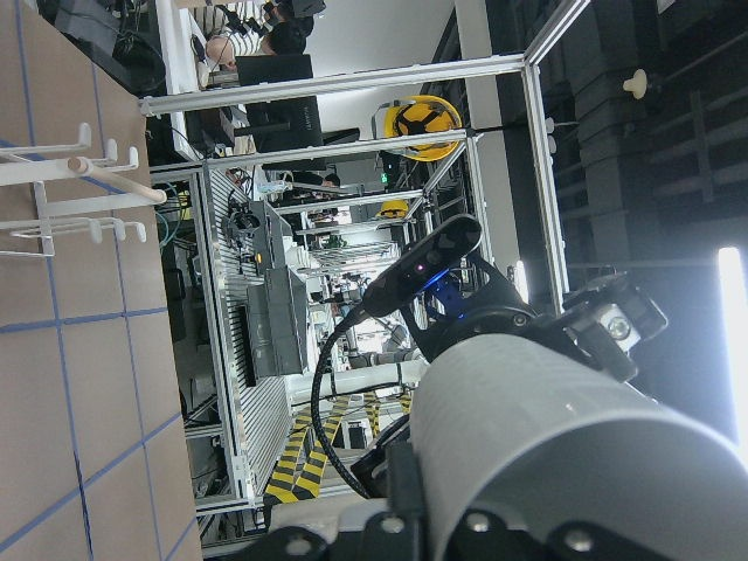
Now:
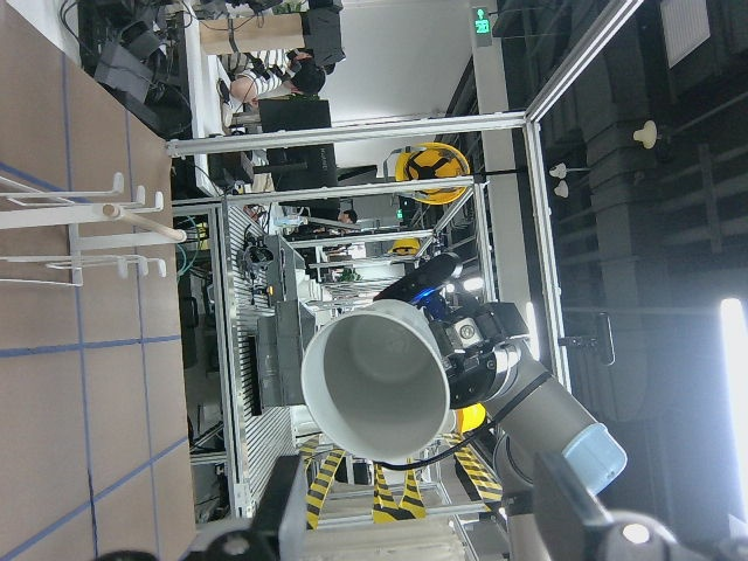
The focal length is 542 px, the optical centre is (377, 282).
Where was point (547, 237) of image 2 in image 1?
[550, 191]
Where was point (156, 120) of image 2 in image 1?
[126, 75]
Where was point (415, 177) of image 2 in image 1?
[405, 132]
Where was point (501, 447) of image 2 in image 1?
hidden
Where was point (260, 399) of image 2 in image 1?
[253, 369]
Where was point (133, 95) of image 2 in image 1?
[100, 46]
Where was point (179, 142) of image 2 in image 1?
[153, 99]
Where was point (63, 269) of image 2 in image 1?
[32, 238]
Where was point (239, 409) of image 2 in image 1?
[232, 381]
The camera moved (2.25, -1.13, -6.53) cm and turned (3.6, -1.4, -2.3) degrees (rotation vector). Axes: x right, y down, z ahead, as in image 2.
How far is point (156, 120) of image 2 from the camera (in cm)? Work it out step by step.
In image 1: (126, 75)
Lens distortion: small
Corrected for the turn = (126, 75) rotated by (-3.6, 1.4, 2.3) degrees = (155, 106)
Disparity in y = 106 − 120 = -14 px
Pixels from centre = 106 − 282 = -176 px
Depth = (focal length × move down − pixels from centre × move ahead) ÷ disparity = (542 × (-1.13) − (-176) × (-6.53)) ÷ (-14) = (-612.46 − 1149.28) ÷ (-14) = -1761.74 ÷ (-14) = 125.8 cm
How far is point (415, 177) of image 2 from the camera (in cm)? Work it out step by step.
In image 1: (405, 132)
Lens distortion: small
Corrected for the turn = (405, 132) rotated by (-3.6, 1.4, 2.3) degrees = (423, 169)
Disparity in x = 423 − 415 = 8 px, too small to triangulate
Depth by eye ≈ 205.9 cm
